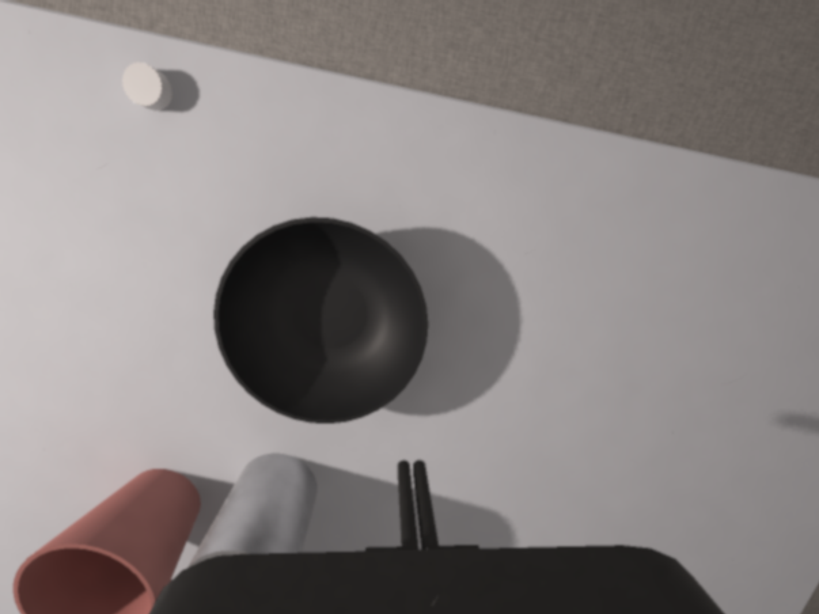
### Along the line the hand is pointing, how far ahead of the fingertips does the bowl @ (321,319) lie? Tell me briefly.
The remaining forward travel before the fingers are even with the bowl @ (321,319) is 0.153 m.

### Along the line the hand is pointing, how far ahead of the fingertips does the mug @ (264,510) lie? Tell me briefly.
The remaining forward travel before the fingers are even with the mug @ (264,510) is 0.090 m.

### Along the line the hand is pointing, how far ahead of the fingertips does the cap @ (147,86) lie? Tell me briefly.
The remaining forward travel before the fingers are even with the cap @ (147,86) is 0.146 m.

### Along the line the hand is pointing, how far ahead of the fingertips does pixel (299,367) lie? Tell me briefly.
The remaining forward travel before the fingers are even with pixel (299,367) is 0.145 m.

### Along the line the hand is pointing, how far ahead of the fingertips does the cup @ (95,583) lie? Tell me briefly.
The remaining forward travel before the fingers are even with the cup @ (95,583) is 0.099 m.

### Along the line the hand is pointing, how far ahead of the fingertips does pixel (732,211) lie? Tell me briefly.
The remaining forward travel before the fingers are even with pixel (732,211) is 0.154 m.

